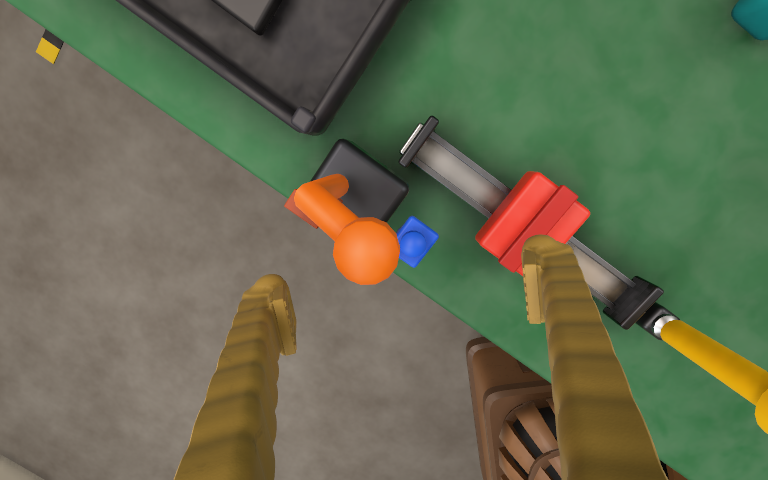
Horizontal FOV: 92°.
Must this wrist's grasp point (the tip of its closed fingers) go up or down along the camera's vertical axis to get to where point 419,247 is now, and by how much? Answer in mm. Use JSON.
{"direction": "up", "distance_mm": 22}

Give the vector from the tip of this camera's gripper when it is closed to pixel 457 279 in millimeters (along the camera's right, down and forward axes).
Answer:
(66, 14, 166)

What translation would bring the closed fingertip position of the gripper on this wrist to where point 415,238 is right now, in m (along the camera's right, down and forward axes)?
(0.012, -0.030, 0.066)

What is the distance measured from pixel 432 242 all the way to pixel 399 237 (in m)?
0.03

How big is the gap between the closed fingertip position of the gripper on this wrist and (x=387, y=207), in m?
0.12

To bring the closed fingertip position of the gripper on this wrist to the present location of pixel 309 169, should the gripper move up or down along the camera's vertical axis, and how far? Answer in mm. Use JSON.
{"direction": "up", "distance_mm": 101}

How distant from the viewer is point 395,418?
136.0cm

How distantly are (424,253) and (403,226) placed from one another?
1.14 inches

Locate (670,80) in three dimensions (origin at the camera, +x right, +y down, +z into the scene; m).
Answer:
(0.267, -0.149, 0.345)

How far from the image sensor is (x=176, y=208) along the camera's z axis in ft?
4.02

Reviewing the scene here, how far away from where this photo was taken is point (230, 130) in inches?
14.75

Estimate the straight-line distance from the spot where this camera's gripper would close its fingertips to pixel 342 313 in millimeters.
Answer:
1082

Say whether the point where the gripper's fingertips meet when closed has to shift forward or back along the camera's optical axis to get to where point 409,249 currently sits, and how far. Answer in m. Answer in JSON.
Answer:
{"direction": "forward", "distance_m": 0.068}

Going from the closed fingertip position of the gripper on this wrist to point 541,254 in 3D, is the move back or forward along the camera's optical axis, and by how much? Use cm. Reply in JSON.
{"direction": "back", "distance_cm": 3.4}

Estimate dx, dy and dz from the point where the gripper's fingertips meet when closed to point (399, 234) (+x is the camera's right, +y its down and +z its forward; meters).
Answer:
(0.000, -0.033, 0.077)

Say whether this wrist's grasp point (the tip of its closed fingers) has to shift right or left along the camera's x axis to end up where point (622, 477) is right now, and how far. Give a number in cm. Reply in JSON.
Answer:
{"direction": "right", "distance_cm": 3.1}

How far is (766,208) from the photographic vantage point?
0.37 m

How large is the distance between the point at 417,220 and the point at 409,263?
0.04m

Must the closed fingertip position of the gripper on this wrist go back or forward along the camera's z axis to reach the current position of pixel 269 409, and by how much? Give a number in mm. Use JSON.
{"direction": "back", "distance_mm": 102}

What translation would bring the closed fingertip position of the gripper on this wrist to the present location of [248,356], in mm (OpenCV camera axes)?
(-65, 16, -90)
